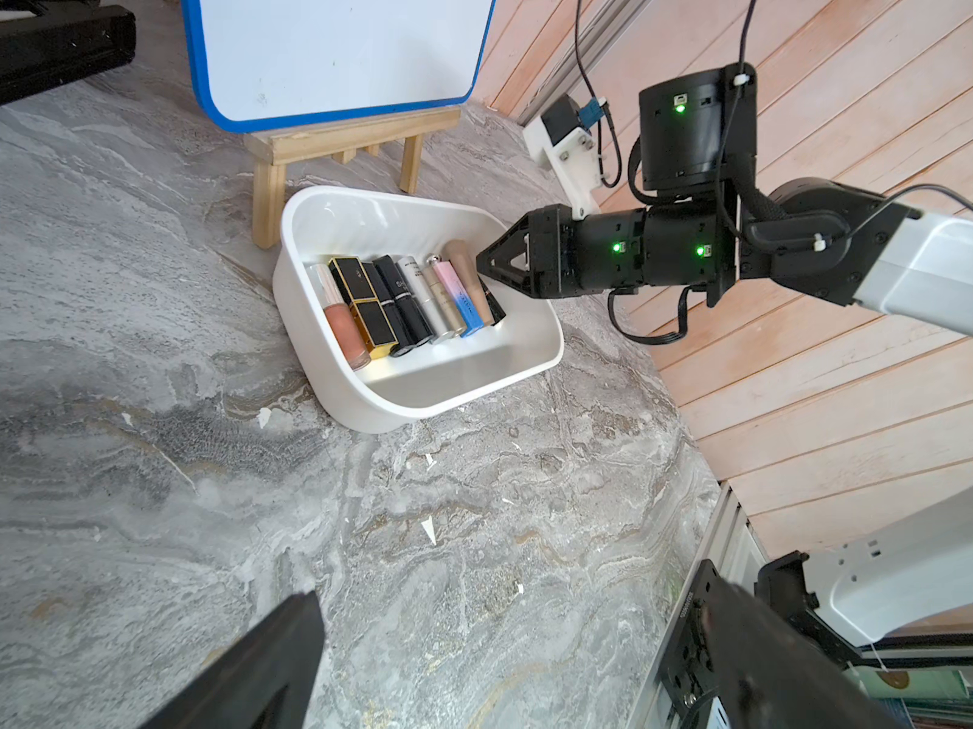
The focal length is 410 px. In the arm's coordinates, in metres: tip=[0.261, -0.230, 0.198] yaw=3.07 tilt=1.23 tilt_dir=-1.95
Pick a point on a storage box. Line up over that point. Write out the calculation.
Storage box: pixel (335, 221)
Where the gripper would land: (277, 657)
Offset right in the image: about -0.054 m, ignoring height (the point only appears right of the landing spot because of the viewpoint)
Offset up in the image: about 0.232 m
Image right, in the arm's axes = (cos(yaw), sin(yaw)) = (cos(3.07), sin(3.07)) = (-0.997, 0.072)
Image up, in the arm's axes = (-sin(yaw), cos(yaw)) = (-0.072, -0.997)
Move = offset right * image right + offset up * image up = -0.054 * (-0.997, 0.072) + 0.232 * (-0.072, -0.997) = (0.037, -0.235) m
Goal = tip + move = (0.261, -0.230) + (0.037, -0.235) = (0.298, -0.465) m
Length of the move = sqrt(0.037^2 + (-0.235)^2) = 0.238 m
Lined up to begin with (within 0.02 m)? 0.238 >= 0.02, so no
